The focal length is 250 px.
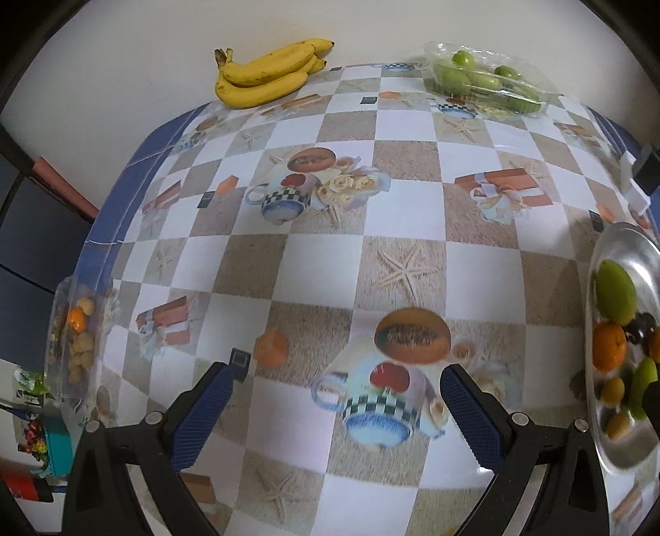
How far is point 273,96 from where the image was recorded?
314 millimetres

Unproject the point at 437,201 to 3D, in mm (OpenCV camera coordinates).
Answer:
(88, -76, 195)

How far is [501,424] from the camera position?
2.38 inches

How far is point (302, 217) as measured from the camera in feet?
0.72

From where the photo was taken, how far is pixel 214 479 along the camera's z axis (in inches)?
6.13

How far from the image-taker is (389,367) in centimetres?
16.3

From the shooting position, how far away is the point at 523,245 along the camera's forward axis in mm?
165

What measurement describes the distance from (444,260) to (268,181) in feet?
0.63

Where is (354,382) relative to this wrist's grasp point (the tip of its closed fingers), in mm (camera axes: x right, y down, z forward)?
(14, 28, 34)

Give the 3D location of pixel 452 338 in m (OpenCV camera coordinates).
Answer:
(0.081, 0.033, 0.160)

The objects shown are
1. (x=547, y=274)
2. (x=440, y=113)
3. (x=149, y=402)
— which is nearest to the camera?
(x=547, y=274)

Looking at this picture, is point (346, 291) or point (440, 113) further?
point (440, 113)

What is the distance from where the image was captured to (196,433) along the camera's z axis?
6.8 cm

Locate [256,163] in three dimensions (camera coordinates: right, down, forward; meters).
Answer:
(-0.092, -0.150, 0.263)

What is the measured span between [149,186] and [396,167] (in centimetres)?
40.7

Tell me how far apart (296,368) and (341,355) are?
0.113 ft

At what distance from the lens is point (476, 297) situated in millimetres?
164

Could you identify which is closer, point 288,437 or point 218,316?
point 288,437

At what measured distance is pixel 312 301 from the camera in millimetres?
192

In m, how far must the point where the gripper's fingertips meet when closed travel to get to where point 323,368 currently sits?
0.05

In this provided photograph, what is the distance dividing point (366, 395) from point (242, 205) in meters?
0.22

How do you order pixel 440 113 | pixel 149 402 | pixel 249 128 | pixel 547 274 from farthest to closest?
pixel 249 128 → pixel 440 113 → pixel 149 402 → pixel 547 274

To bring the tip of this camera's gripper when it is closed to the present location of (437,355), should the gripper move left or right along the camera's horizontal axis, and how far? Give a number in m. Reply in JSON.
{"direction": "right", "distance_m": 0.070}

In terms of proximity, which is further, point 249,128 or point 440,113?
point 249,128

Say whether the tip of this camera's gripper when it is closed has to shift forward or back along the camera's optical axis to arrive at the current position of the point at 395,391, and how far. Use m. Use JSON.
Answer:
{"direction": "forward", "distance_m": 0.026}

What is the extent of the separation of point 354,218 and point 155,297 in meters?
0.23

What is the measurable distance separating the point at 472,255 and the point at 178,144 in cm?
51.5
